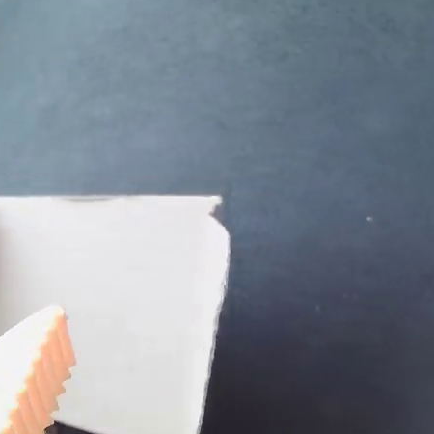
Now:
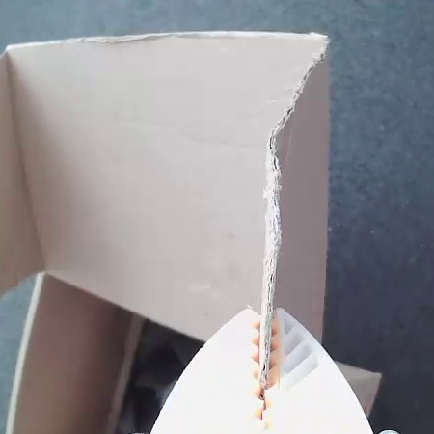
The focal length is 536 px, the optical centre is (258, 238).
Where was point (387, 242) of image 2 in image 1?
[291, 297]
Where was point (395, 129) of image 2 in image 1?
[283, 196]
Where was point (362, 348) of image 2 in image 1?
[287, 395]
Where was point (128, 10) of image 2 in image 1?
[39, 132]
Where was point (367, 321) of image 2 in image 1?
[288, 370]
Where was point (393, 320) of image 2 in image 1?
[311, 364]
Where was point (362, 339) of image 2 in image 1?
[286, 386]
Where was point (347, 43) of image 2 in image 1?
[231, 129]
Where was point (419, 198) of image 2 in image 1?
[313, 252]
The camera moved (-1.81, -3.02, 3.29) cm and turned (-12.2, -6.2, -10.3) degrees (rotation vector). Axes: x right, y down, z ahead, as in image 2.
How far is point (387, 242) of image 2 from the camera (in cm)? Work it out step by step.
Same point in image 1: (291, 297)
Lens distortion: small
Corrected for the turn = (291, 297) rotated by (12.2, 6.2, 10.3) degrees = (349, 193)
Parallax in y = 193 - 242 = -49 px
Pixels from centre = 193 - 238 = -45 px
Depth = (focal length * move down - pixels from centre * move ahead) / parallax = (536 * (-3.02) - (-45) * 3.29) / (-49) = (-1618.72 - (-148.05)) / (-49) = -1470.67 / (-49) = 30.0 cm
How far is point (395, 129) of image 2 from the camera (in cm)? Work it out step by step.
Same point in image 1: (283, 196)
Lens distortion: too large to triangulate
Depth ~ 31.8 cm
